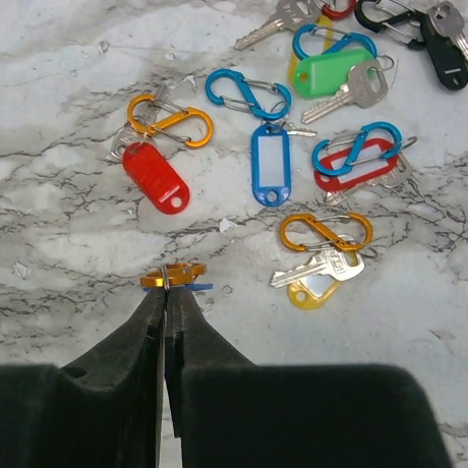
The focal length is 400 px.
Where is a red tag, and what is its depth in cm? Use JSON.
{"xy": [150, 170], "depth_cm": 23.3}
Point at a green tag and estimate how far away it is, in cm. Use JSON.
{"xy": [319, 75], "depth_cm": 22.9}
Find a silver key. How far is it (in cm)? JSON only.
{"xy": [290, 15], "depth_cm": 23.9}
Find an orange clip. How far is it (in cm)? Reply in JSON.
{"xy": [179, 114], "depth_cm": 23.2}
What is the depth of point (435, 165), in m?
0.23
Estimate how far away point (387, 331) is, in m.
0.22
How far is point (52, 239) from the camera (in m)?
0.24
